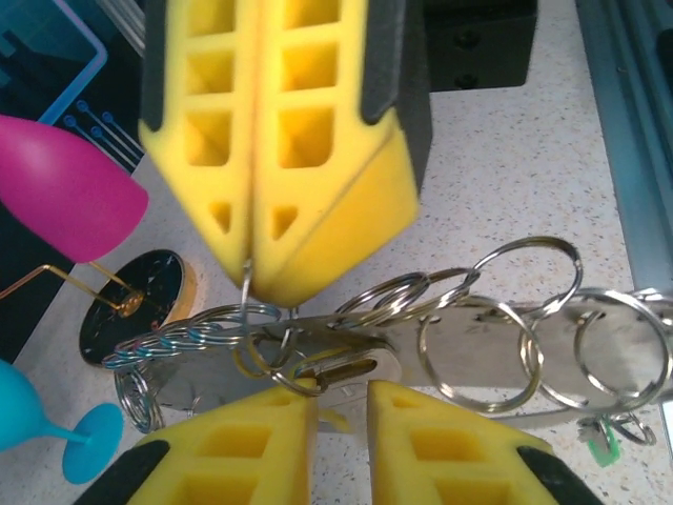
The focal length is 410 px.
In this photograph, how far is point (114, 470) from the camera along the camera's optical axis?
5.7 centimetres

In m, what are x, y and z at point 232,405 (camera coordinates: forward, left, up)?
(0.077, 0.020, -0.029)

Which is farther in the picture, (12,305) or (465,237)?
(12,305)

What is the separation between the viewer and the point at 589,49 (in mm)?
433

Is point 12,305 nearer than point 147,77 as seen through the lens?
No

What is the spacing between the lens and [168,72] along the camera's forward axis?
7.7cm

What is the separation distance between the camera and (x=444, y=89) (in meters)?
0.123

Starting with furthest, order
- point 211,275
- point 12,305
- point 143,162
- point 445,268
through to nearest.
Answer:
point 143,162 > point 12,305 > point 211,275 > point 445,268

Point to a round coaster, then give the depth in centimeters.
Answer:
(137, 316), 45.7 centimeters

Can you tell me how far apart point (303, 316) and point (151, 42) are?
12.76 inches

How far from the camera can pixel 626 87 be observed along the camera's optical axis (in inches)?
15.15

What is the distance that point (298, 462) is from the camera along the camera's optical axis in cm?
6.4

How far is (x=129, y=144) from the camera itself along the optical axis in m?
0.729

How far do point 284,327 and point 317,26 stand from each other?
0.060 meters

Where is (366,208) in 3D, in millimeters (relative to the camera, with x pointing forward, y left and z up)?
(74, -5, 8)

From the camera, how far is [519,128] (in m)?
0.405

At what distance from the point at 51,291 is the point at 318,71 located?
677mm

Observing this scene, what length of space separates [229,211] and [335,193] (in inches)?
0.84
